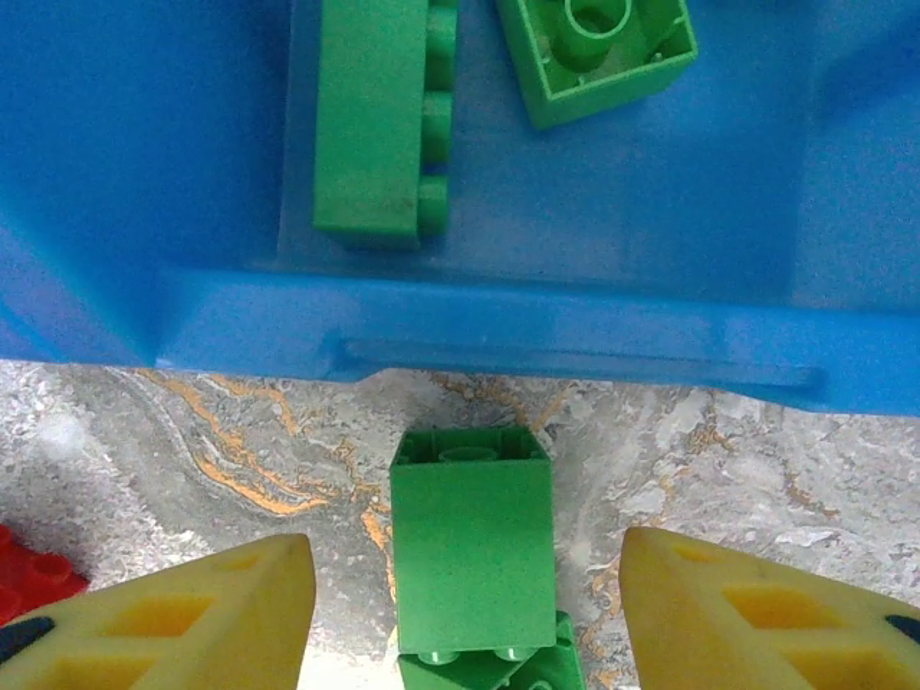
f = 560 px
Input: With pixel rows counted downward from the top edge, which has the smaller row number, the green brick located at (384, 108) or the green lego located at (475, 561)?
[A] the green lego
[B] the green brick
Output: [B]
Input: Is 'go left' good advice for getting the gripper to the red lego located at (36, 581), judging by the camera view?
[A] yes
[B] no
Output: [A]
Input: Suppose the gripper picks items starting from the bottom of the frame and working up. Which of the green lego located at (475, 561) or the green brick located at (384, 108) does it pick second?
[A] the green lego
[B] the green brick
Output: [B]
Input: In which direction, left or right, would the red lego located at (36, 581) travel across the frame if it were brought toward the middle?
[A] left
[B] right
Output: [B]
